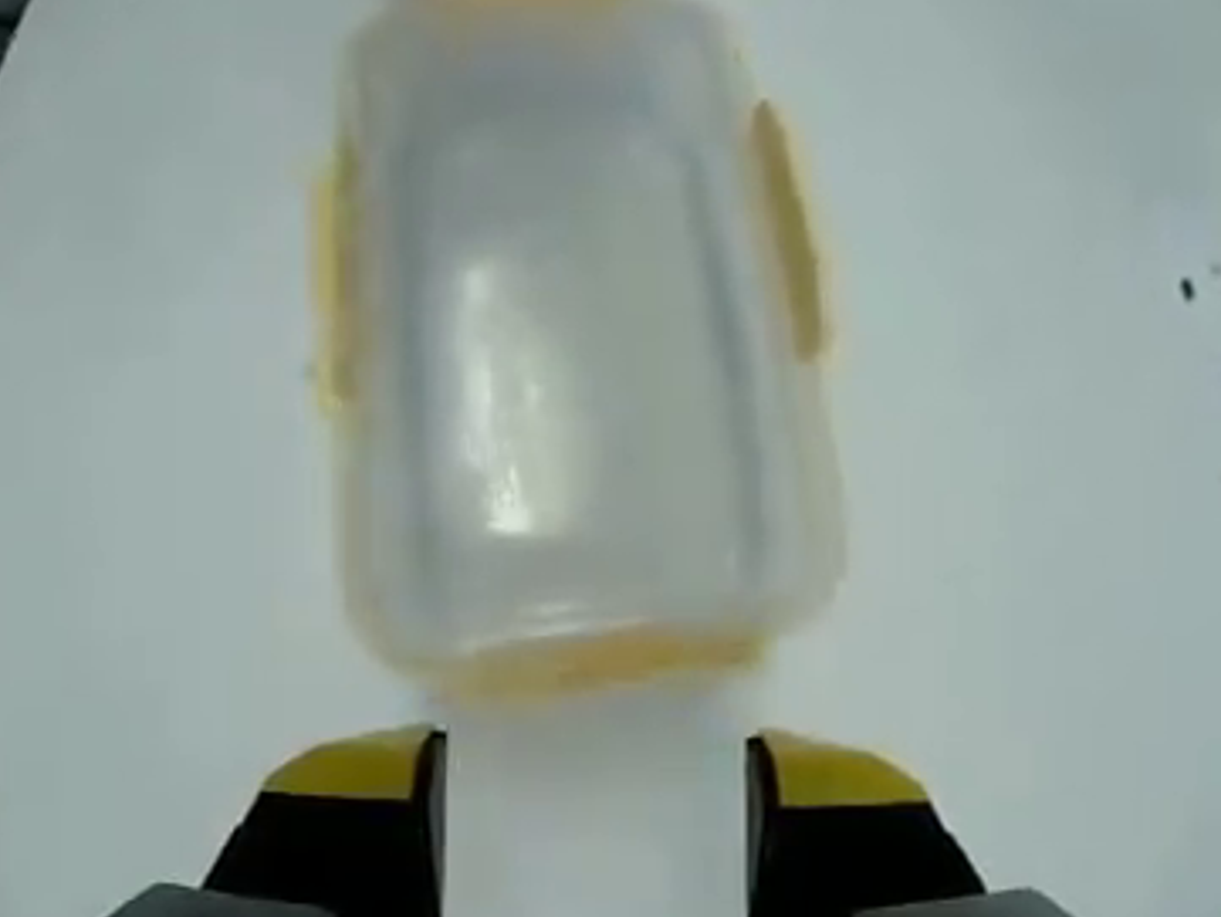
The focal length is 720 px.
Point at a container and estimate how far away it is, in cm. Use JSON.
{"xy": [573, 312], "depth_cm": 22.8}
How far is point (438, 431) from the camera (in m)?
0.219
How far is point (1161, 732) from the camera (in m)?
0.206
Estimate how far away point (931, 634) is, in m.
0.212
